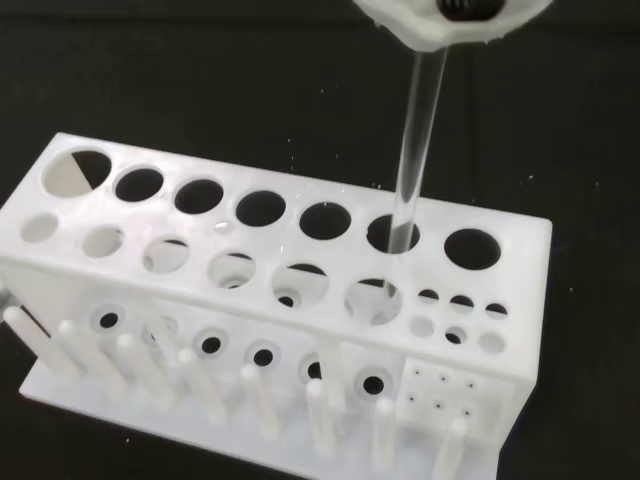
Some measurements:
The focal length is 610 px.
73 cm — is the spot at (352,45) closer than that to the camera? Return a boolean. true
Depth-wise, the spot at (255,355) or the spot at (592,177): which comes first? the spot at (255,355)
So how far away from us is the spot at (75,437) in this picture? about 30 cm
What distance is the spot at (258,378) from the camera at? about 24 cm
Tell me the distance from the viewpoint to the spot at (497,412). about 27 cm
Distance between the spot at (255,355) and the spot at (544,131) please about 24 cm
